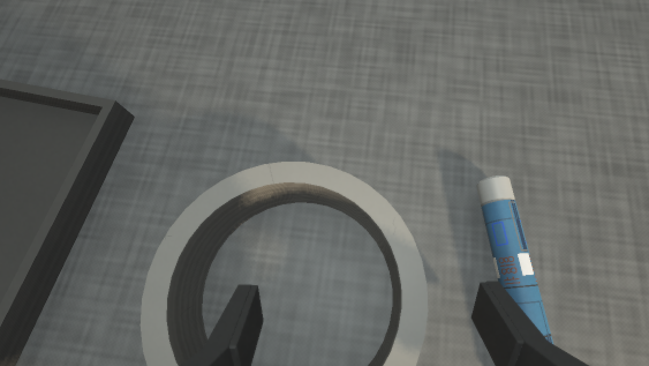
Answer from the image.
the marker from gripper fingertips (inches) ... 2
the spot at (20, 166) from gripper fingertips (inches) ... 7
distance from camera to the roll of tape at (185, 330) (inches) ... 4
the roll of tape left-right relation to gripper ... left
